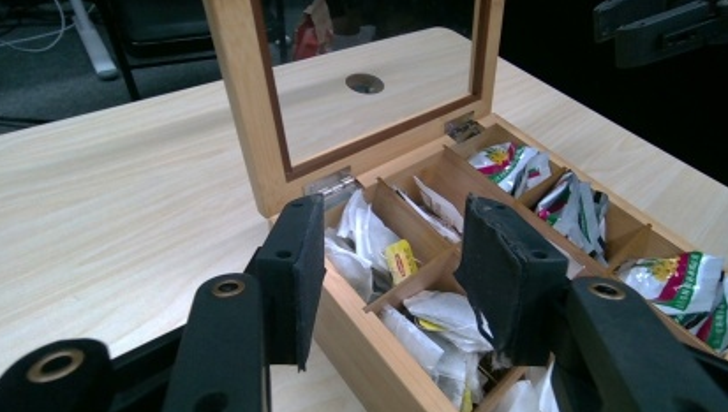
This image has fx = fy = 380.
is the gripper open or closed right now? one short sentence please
the gripper is open.
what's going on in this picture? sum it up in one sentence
a black gripper is held over an open wooden box with a clear lid, with tea bags and packets sorted into its compartments on a light wood table.
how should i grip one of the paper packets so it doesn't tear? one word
gently
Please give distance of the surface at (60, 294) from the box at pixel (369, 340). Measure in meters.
0.217m or so.
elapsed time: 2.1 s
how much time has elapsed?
2.1 seconds
